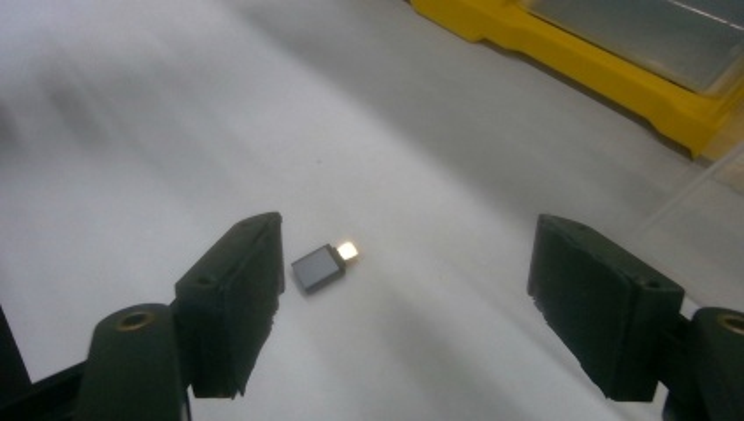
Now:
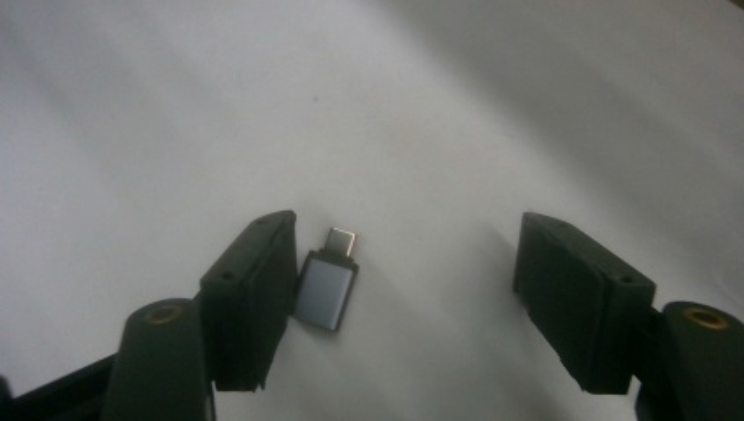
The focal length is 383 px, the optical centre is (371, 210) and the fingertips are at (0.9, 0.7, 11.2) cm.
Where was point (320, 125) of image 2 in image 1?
[321, 178]
